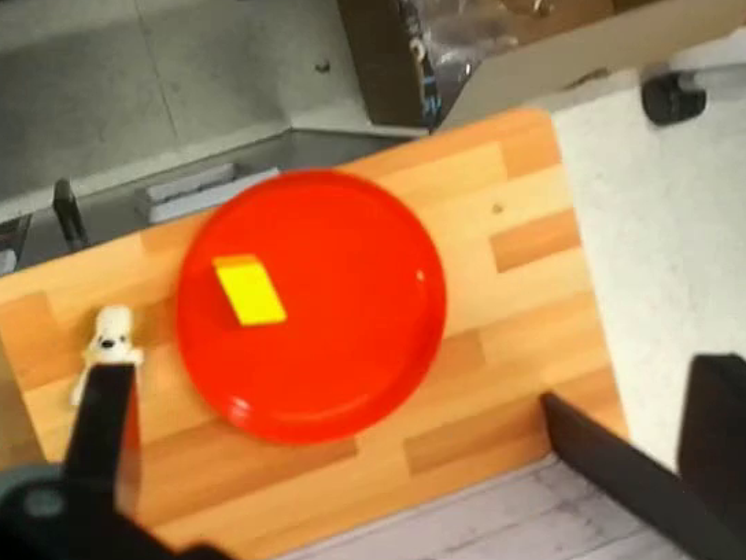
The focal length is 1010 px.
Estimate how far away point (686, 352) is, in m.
1.38
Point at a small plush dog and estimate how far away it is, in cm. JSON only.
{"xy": [110, 335], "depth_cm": 62.9}
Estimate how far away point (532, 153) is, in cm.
67.2
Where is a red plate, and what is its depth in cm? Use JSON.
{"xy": [327, 382], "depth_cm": 66.5}
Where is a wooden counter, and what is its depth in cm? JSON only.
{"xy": [534, 243], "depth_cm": 68.5}
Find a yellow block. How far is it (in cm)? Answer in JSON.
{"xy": [248, 293], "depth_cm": 63.8}
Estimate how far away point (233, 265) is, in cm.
63.4
